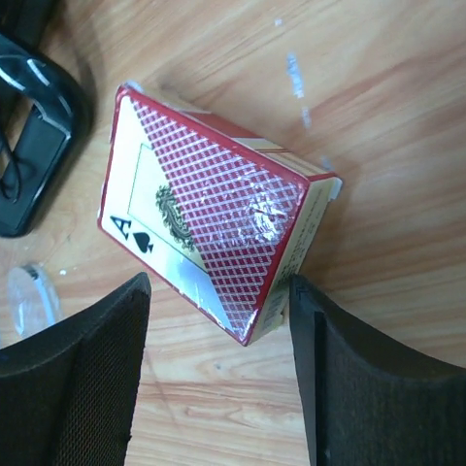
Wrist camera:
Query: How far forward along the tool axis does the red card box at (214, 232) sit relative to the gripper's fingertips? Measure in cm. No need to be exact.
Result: 1
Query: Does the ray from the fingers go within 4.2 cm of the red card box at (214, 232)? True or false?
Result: True.
